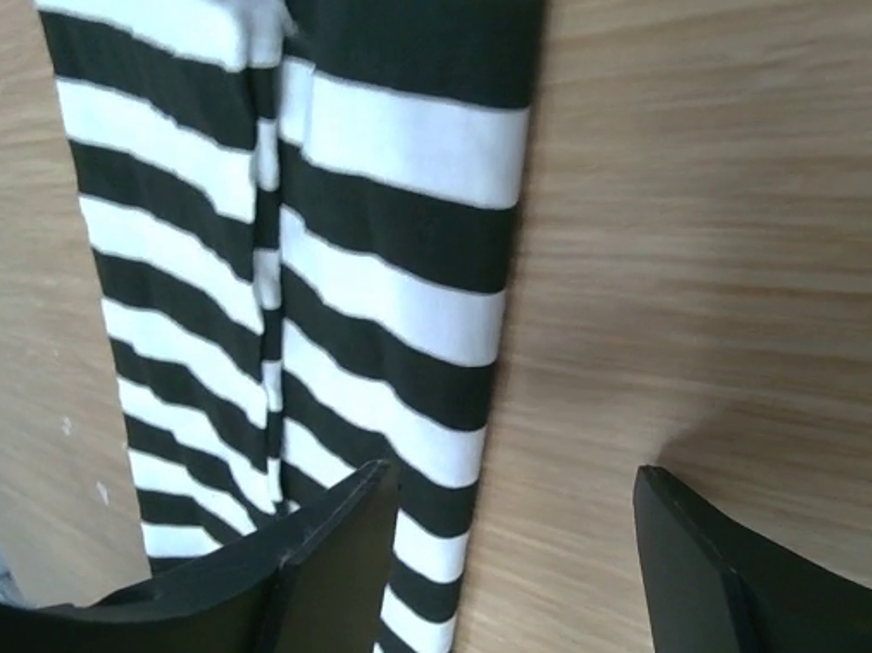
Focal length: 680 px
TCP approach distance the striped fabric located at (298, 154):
7.2 centimeters
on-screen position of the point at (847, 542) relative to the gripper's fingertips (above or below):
below
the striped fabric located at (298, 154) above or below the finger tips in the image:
above
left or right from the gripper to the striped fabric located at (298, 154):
left
